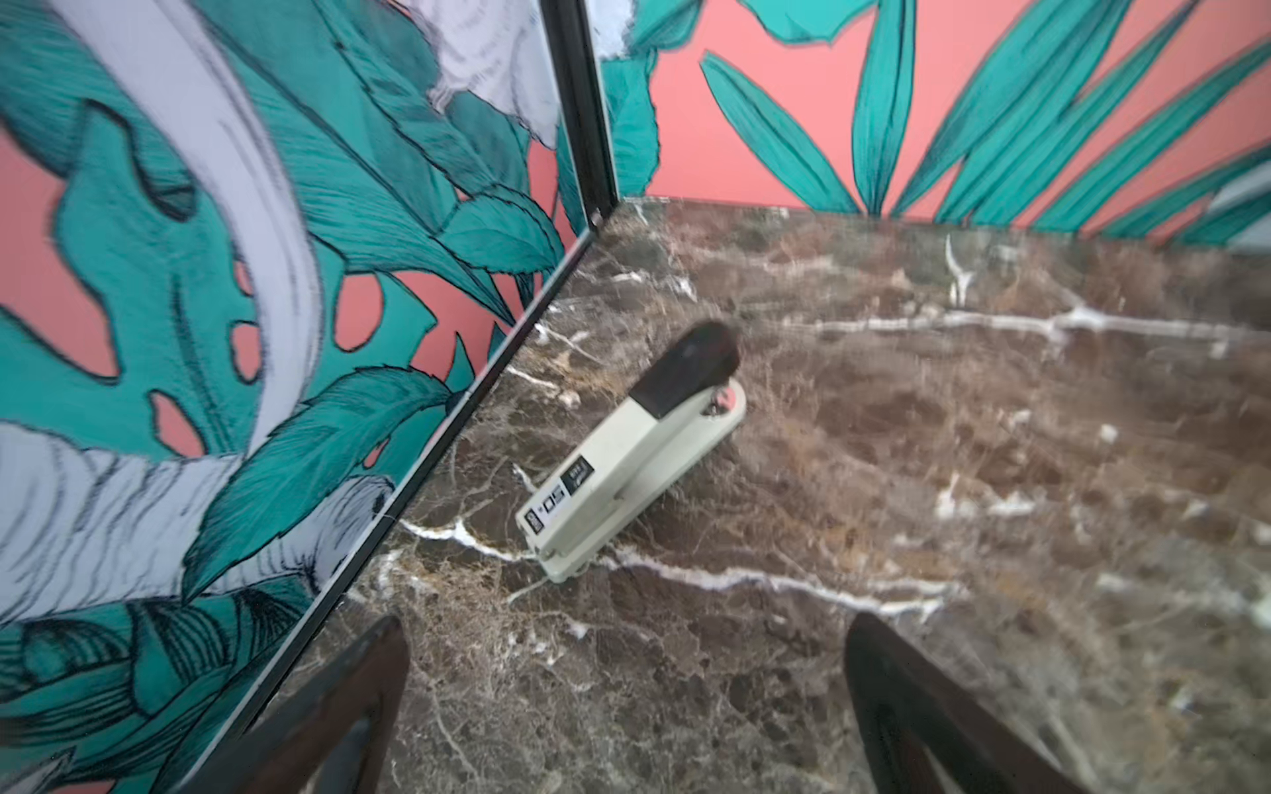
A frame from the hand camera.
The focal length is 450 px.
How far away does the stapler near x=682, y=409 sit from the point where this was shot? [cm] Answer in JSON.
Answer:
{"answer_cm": 23.1}
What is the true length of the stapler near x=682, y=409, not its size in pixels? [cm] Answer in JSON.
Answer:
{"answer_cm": 14.1}
